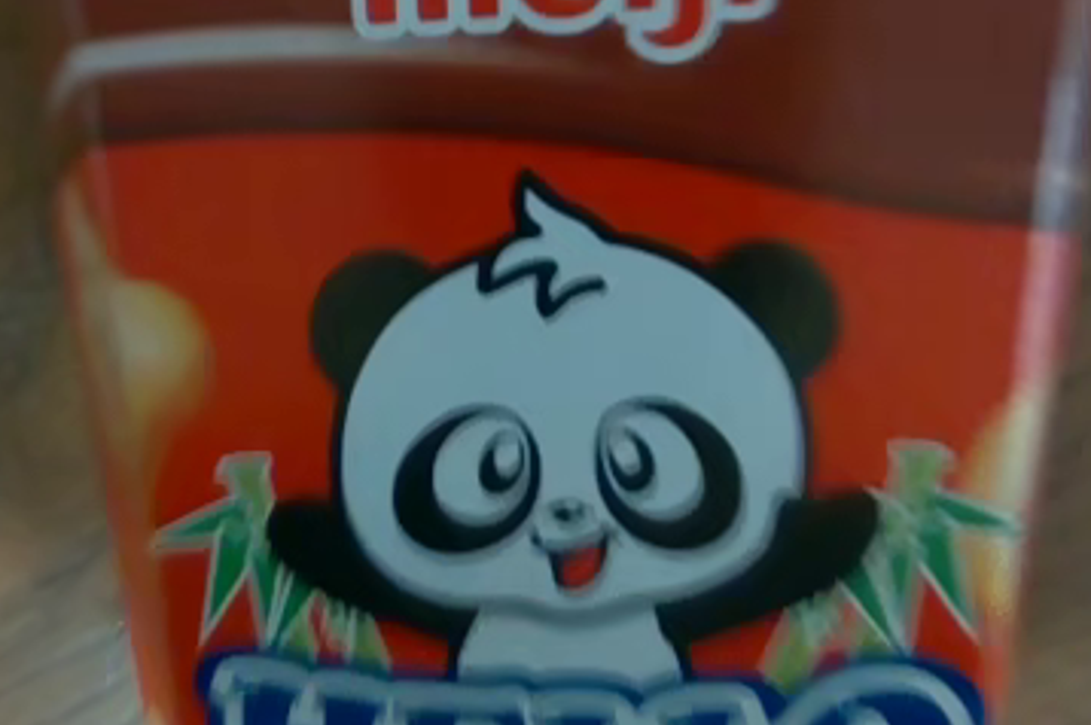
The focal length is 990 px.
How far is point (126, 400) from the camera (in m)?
0.065
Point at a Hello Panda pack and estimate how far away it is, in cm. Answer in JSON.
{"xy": [568, 248], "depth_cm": 5.9}
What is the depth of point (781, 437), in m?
0.062
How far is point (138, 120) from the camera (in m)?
0.059
